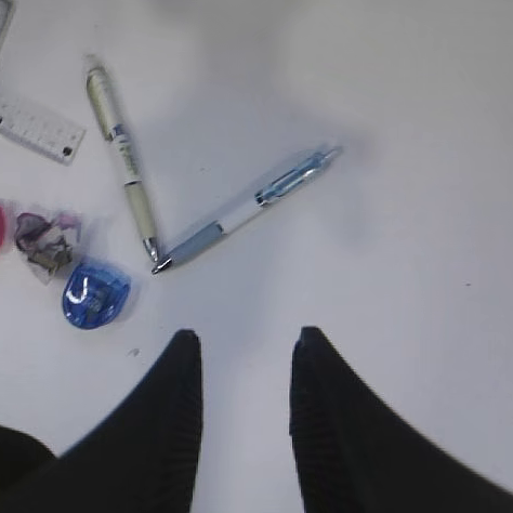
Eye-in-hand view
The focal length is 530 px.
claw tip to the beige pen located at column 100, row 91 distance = 28.7 cm
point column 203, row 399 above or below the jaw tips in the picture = below
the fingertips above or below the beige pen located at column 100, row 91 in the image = below
